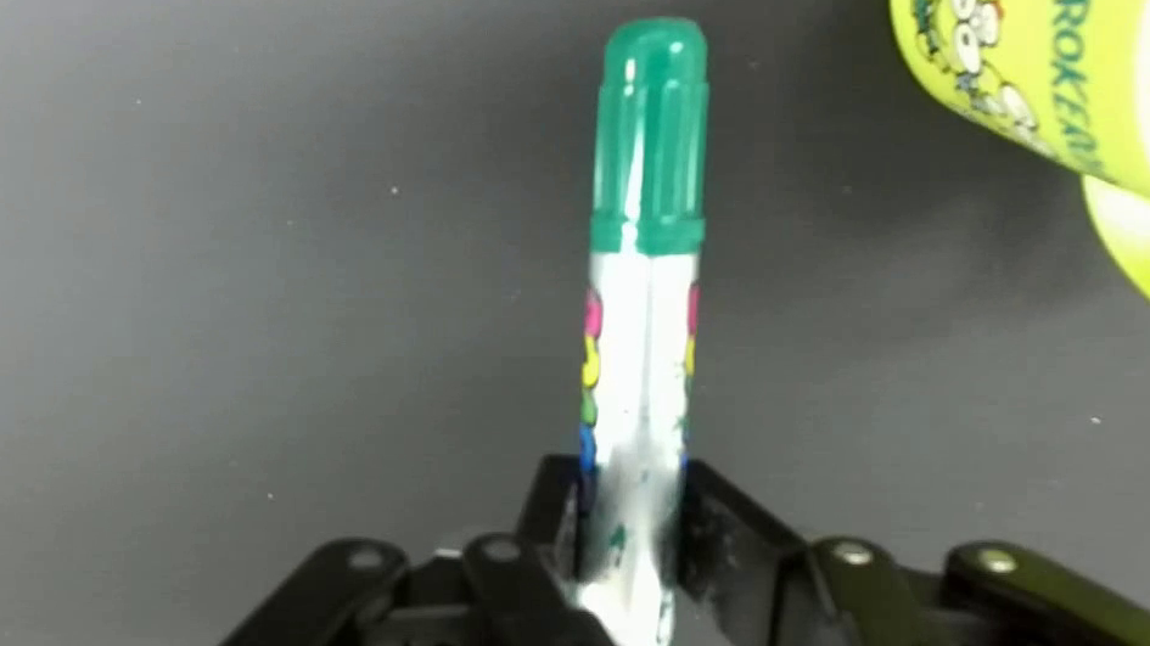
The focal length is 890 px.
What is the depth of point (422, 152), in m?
0.24
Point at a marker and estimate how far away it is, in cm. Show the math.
Position in the image: (646, 319)
Endpoints: (586, 354), (693, 360)
Span in pixels = √((693 − 586)² + (360 − 354)²) = 107 px
True span ≈ 1.8 cm
Depth = focal length × true span / span in pixels = 890 × 1.8 / 107 = 15.0 cm
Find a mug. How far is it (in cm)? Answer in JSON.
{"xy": [1036, 76], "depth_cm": 16.1}
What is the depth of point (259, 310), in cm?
26.1
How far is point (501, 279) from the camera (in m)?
0.26
